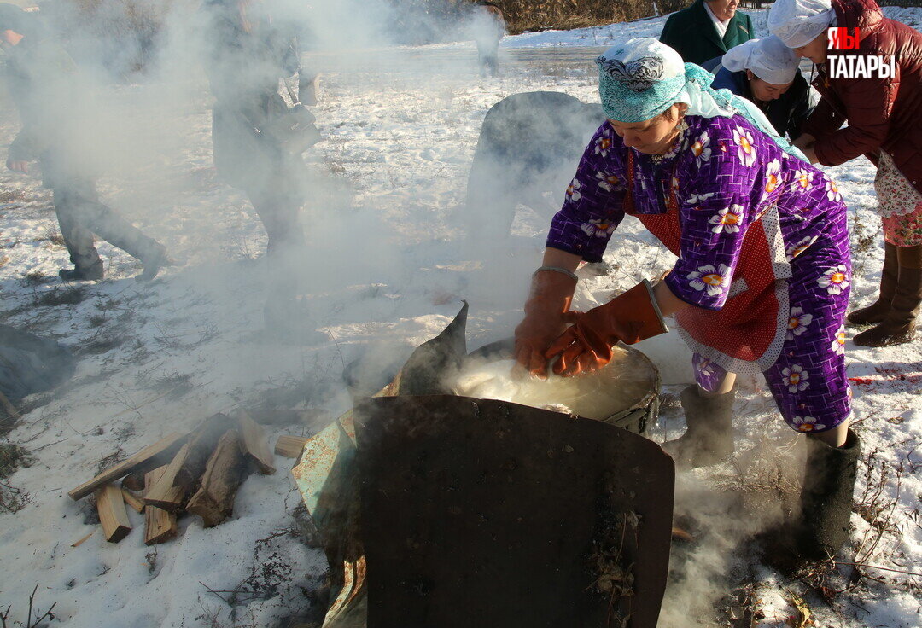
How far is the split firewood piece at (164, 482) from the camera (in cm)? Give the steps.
Edge pixels: (188, 444), (144, 500)
Physical span ≈ 36.3 cm
Span in pixels = sqrt((188 - 144)^2 + (500 - 444)^2) = 71 px
Focal length ≈ 530 px
Depth = focal length * physical span / span in pixels = 530 * 36.3 / 71 = 271.0 cm
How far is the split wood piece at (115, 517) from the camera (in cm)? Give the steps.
Edge pixels: (105, 486), (119, 541)
Physical span ≈ 29.4 cm
Span in pixels = sqrt((119 - 105)^2 + (541 - 486)^2) = 57 px
Depth = focal length * physical span / span in pixels = 530 * 29.4 / 57 = 273.4 cm
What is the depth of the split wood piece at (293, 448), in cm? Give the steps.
Edge pixels: (274, 446), (304, 445)
Physical span ≈ 17.3 cm
Span in pixels = sqrt((304 - 274)^2 + (446 - 445)^2) = 30 px
Depth = focal length * physical span / span in pixels = 530 * 17.3 / 30 = 305.6 cm
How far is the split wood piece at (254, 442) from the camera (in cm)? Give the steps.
Edge pixels: (244, 410), (265, 474)
Physical span ≈ 37.6 cm
Span in pixels = sqrt((265 - 244)^2 + (474 - 410)^2) = 67 px
Depth = focal length * physical span / span in pixels = 530 * 37.6 / 67 = 297.4 cm
